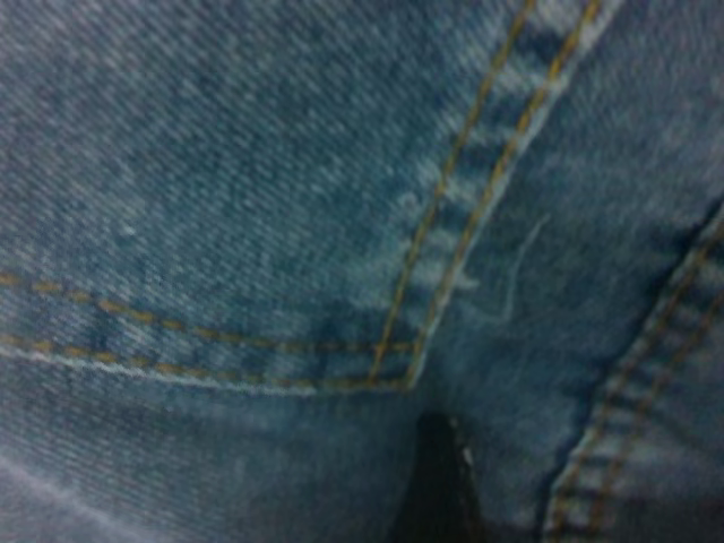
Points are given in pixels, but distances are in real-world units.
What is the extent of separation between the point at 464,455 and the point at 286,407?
0.096ft

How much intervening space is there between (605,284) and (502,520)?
44mm

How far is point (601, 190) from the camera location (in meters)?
0.104

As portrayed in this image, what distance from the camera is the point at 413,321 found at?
0.352ft

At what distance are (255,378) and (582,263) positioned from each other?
54 millimetres

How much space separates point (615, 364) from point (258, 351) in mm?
59

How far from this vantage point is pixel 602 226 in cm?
10.7

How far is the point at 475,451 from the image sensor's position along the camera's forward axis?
0.107 meters

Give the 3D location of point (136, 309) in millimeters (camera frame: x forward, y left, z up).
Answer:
(100, 32, -5)

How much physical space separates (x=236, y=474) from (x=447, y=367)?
3.8cm

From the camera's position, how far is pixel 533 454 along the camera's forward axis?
0.390 feet

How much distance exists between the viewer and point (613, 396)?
0.381 feet

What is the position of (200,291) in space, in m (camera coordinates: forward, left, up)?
(0.100, 0.022, -0.002)

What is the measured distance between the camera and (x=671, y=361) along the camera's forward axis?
115 mm

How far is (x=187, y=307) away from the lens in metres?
0.100

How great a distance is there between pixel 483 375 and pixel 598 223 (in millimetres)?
30

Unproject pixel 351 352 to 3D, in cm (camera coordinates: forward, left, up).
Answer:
(10.6, 0.1, -1.2)

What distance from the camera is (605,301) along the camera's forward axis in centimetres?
11.3
